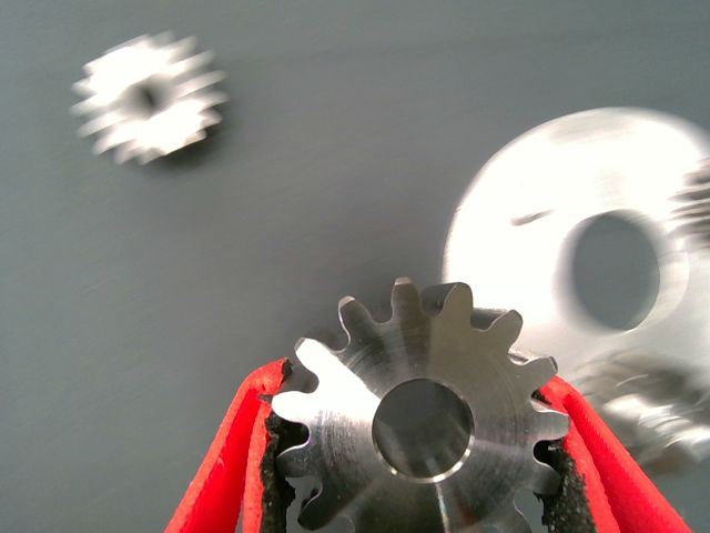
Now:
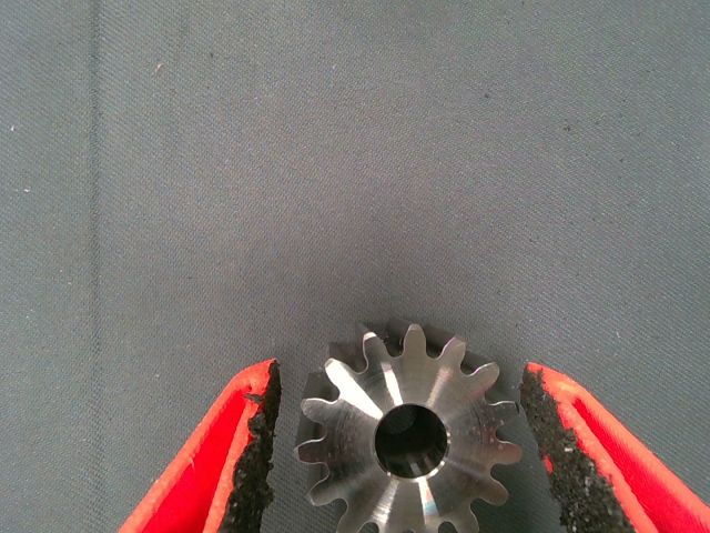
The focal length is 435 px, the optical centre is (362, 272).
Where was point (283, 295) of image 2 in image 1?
[155, 417]
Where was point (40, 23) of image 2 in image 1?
out of view
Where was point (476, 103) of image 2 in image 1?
[287, 263]
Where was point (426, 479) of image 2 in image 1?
moved
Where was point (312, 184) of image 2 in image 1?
[169, 336]
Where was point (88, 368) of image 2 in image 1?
[19, 481]
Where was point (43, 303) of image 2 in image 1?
out of view
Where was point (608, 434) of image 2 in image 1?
on the gripper
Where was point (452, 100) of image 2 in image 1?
[268, 262]
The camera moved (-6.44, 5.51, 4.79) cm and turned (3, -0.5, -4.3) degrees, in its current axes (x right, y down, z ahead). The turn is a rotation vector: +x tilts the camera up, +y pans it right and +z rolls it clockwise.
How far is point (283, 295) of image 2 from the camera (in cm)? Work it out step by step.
Match in image 1: (155, 417)
Lens distortion: small
With the camera's turn undone = (155, 417) rotated by (-3, 0.5, 4.3) degrees = (145, 426)
Disparity in x = 145 − 283 = -138 px
Pixels from centre = 145 − 362 = -217 px
Depth = (focal length × move right − pixels from centre × move ahead) / disparity = (435 × (-6.44) − (-217) × 4.79) / (-138) = (-2801.4 − (-1039.43)) / (-138) = -1761.97 / (-138) = 12.8 cm
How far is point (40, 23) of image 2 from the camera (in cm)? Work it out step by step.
Match in image 1: out of view, so can't triangulate
Depth by eye ≈ 12.3 cm
